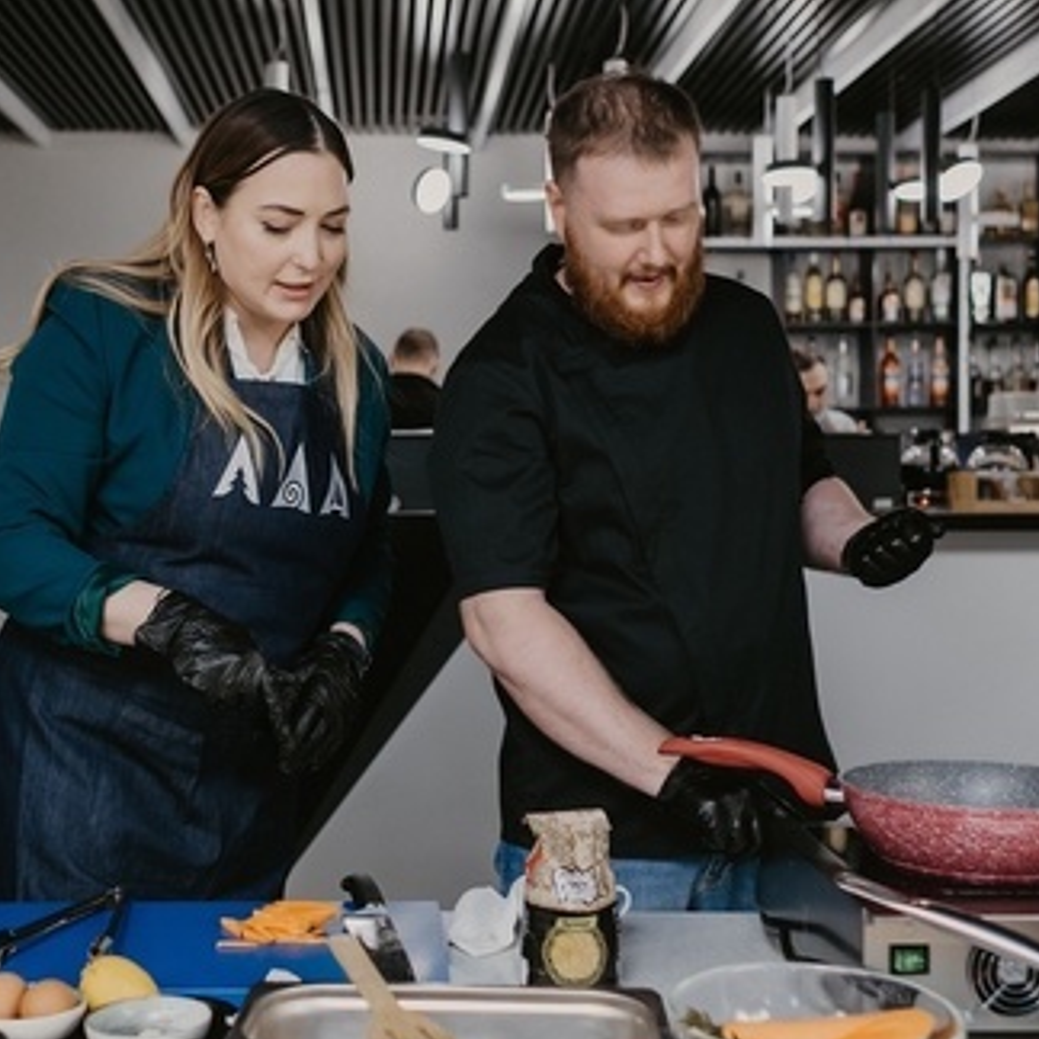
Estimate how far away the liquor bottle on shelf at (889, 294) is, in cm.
807.8
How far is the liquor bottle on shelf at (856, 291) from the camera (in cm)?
813.3
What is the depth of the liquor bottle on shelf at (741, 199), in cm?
824.2
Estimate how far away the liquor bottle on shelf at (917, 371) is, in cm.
818.8
